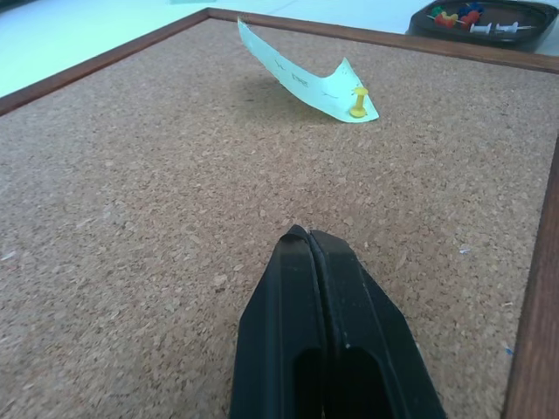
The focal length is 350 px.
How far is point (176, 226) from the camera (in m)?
0.123
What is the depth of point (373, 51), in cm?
22.0
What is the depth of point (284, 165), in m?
0.144
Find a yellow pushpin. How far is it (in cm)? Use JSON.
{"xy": [358, 111], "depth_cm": 16.7}
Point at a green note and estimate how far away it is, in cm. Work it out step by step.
Pixel: (330, 93)
Endpoints: (242, 39), (373, 105)
Span in pixels = √((373 − 242)² + (105 − 39)²) = 147 px
Actual span ≈ 7.4 cm
Distance = focal length × actual span / span in pixels = 350 × 7.4 / 147 = 17.6 cm
